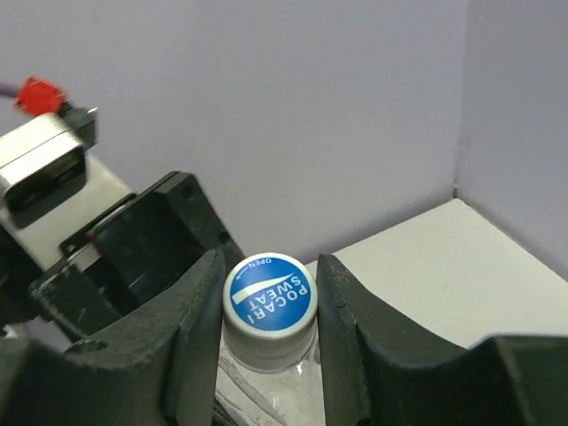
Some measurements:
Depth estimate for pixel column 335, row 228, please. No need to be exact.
95 centimeters
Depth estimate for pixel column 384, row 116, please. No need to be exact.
84 centimeters
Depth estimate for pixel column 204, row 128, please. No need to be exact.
71 centimeters
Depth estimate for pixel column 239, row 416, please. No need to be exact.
19 centimeters
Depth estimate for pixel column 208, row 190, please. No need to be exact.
78 centimeters
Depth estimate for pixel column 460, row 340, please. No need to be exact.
76 centimeters
